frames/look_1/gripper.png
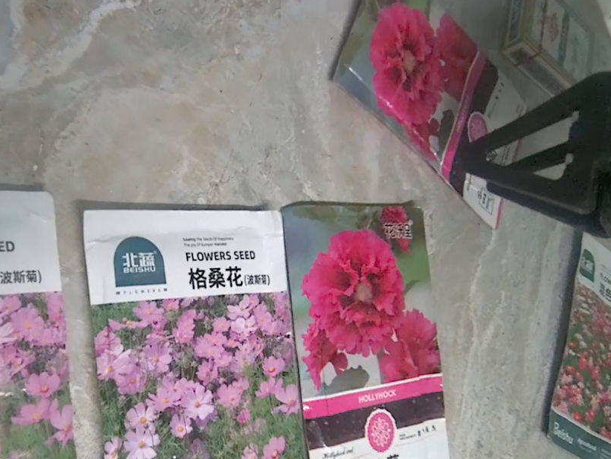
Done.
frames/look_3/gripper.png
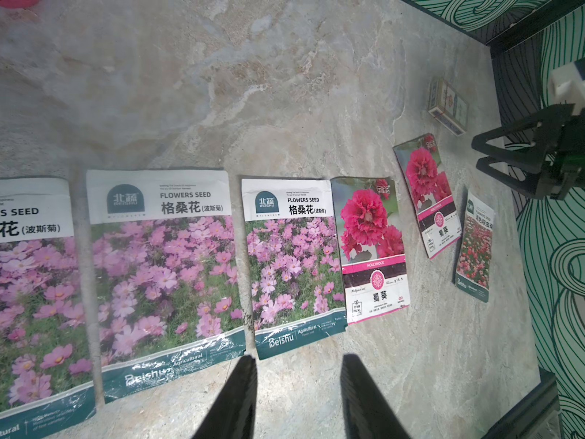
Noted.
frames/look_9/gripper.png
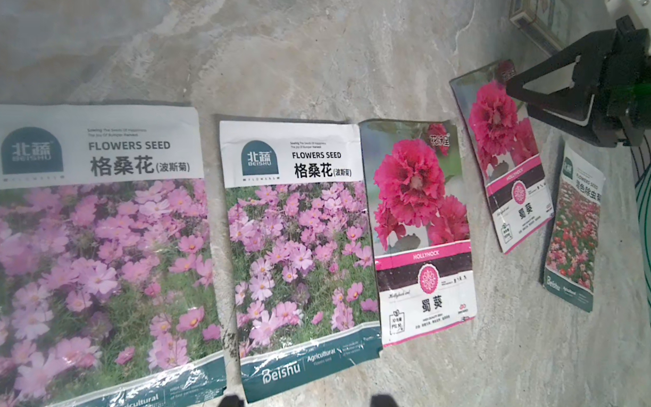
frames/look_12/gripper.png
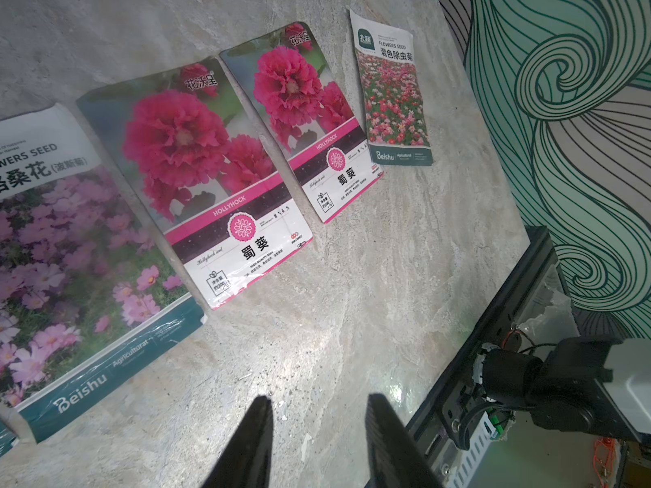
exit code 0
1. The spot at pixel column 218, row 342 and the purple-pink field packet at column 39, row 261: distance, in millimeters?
distance from the spot at pixel column 218, row 342 to the purple-pink field packet at column 39, row 261 is roughly 127mm
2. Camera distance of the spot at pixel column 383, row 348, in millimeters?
The distance from the camera to the spot at pixel column 383, row 348 is 308mm.
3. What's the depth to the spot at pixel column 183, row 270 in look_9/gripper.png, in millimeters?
In camera coordinates, the spot at pixel column 183, row 270 in look_9/gripper.png has a depth of 215mm.
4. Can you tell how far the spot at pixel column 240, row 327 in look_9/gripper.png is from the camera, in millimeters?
Looking through the camera, the spot at pixel column 240, row 327 in look_9/gripper.png is about 230mm away.
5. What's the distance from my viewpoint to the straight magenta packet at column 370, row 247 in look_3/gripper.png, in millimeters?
The range from the camera to the straight magenta packet at column 370, row 247 in look_3/gripper.png is 324mm.
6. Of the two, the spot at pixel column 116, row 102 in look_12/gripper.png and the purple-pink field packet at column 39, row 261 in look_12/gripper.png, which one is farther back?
Out of the spot at pixel column 116, row 102 in look_12/gripper.png and the purple-pink field packet at column 39, row 261 in look_12/gripper.png, the one further from the camera is the spot at pixel column 116, row 102 in look_12/gripper.png.
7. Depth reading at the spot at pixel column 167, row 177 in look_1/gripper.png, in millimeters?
The spot at pixel column 167, row 177 in look_1/gripper.png appears at a camera distance of 261mm.
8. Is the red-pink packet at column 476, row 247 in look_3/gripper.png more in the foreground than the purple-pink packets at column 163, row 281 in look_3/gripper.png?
no
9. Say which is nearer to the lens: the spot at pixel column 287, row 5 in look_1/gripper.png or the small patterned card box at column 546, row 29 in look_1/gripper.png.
The nearer to the camera, of the spot at pixel column 287, row 5 in look_1/gripper.png and the small patterned card box at column 546, row 29 in look_1/gripper.png, is the spot at pixel column 287, row 5 in look_1/gripper.png.
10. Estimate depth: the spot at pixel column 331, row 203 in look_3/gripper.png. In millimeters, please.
The camera's distance to the spot at pixel column 331, row 203 in look_3/gripper.png comes out to 307mm.
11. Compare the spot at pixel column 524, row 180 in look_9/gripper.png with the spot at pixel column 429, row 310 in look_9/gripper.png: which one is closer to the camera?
Comparing how far the spot at pixel column 524, row 180 in look_9/gripper.png and the spot at pixel column 429, row 310 in look_9/gripper.png are from the camera, the nearer is the spot at pixel column 429, row 310 in look_9/gripper.png.
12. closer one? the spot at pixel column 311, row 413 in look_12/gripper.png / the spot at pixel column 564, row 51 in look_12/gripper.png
In the depth comparison of the spot at pixel column 311, row 413 in look_12/gripper.png and the spot at pixel column 564, row 51 in look_12/gripper.png, the closer one is the spot at pixel column 311, row 413 in look_12/gripper.png.
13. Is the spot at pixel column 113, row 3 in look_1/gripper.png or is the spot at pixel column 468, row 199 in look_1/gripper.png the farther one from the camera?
Between the spot at pixel column 113, row 3 in look_1/gripper.png and the spot at pixel column 468, row 199 in look_1/gripper.png, the one lying at greater depth is the spot at pixel column 468, row 199 in look_1/gripper.png.
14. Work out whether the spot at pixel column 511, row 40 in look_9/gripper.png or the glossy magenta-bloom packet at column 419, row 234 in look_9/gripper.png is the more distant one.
Of the spot at pixel column 511, row 40 in look_9/gripper.png and the glossy magenta-bloom packet at column 419, row 234 in look_9/gripper.png, the camera is farther from the spot at pixel column 511, row 40 in look_9/gripper.png.
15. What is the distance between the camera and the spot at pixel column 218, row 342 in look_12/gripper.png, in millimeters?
Relative to the camera, the spot at pixel column 218, row 342 in look_12/gripper.png sits at a depth of 222mm.
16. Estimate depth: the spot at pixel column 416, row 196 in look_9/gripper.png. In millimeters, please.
Judging by eye, the spot at pixel column 416, row 196 in look_9/gripper.png is 317mm from the camera.
